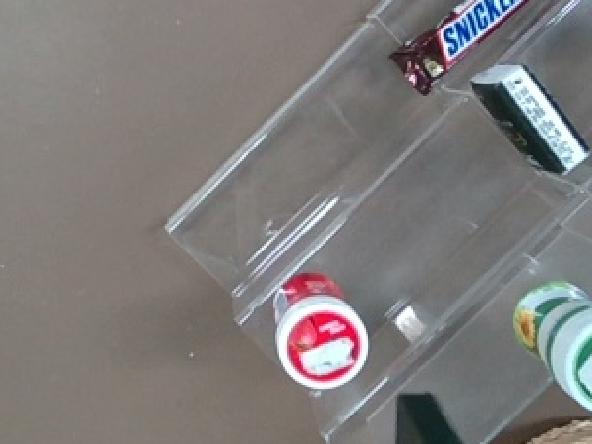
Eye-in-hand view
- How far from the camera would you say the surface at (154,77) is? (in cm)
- about 60.2 centimetres
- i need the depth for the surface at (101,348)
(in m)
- about 0.638 metres
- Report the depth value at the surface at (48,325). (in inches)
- about 24.9 inches
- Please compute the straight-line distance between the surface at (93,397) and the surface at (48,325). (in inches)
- about 2.8 inches
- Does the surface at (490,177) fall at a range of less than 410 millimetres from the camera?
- no
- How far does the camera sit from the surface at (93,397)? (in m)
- about 0.645 metres
